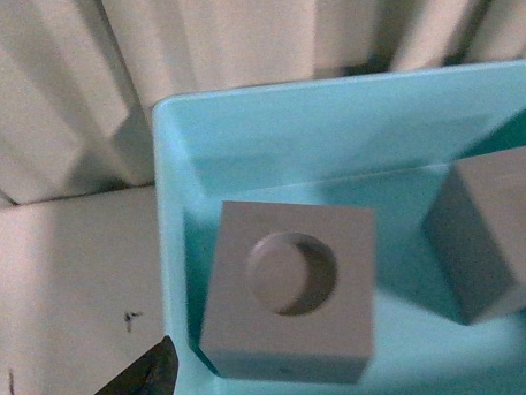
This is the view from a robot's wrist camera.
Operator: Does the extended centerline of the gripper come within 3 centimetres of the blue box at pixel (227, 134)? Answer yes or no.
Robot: No.
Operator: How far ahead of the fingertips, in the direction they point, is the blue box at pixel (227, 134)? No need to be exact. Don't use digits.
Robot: Twenty-three centimetres.
